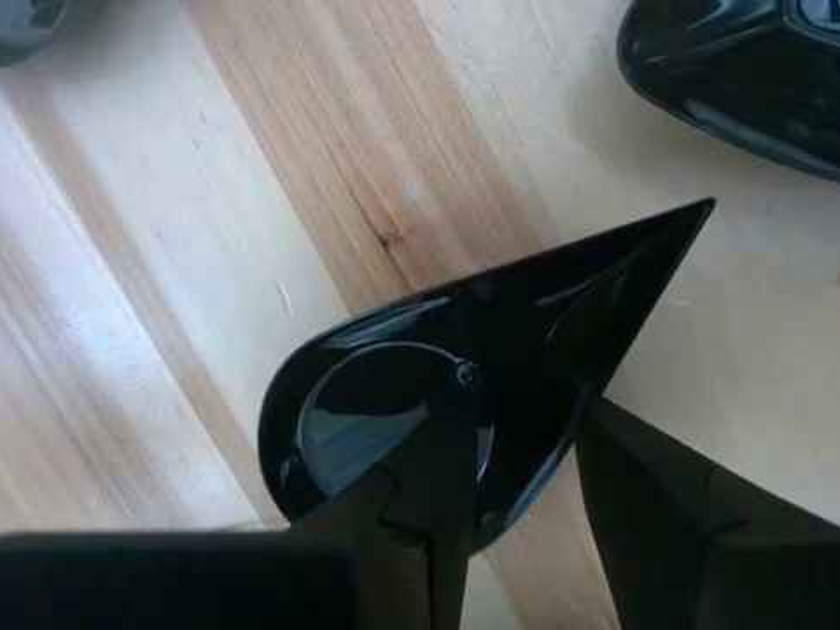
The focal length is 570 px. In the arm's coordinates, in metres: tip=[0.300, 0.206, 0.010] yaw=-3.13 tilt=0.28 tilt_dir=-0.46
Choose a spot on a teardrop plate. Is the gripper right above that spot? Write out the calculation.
Teardrop plate: at (438, 403)
Where the gripper would land: (527, 414)
Offset right in the image ≈ -0.013 m
Offset up in the image ≈ 0.006 m
Image right, in the arm's axes = (cos(yaw), sin(yaw)) = (cos(-3.13), sin(-3.13)) = (-1.000, -0.012)
Image up, in the arm's axes = (-sin(yaw), cos(yaw)) = (0.012, -1.000)
Move = offset right × image right + offset up × image up = -0.013 × (-1.000, -0.012) + 0.006 × (0.012, -1.000) = (0.013, -0.006) m
Goal = tip + move = (0.300, 0.206) + (0.013, -0.006) = (0.313, 0.200) m
Length of the move = √(0.013² + (-0.006)²) = 0.014 m
Lined up (within 0.02 m)? 0.014 < 0.02, so yes
